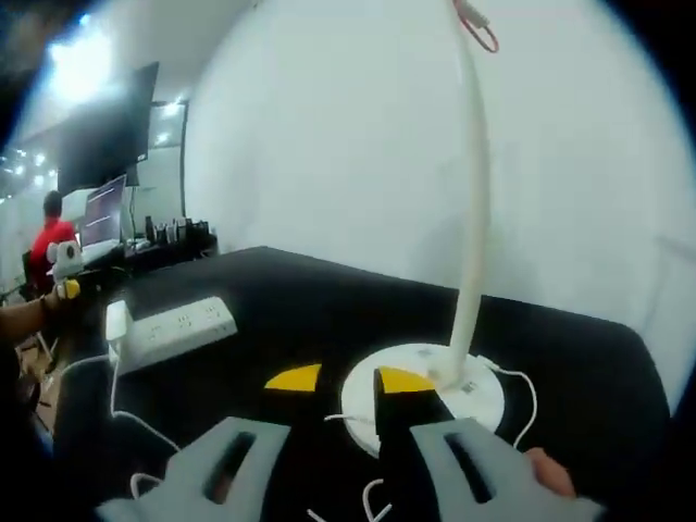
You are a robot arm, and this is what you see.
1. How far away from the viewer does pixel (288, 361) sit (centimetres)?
Pixel (288, 361) sits about 23.3 centimetres away.
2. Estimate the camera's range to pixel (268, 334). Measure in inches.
It's roughly 11.2 inches from the lens.
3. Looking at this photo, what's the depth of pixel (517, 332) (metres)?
Pixel (517, 332) sits about 0.248 metres away.
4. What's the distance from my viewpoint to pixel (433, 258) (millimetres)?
That's 444 millimetres.
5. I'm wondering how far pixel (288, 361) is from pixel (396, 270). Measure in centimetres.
approx 34.0 centimetres
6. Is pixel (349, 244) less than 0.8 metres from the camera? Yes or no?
yes
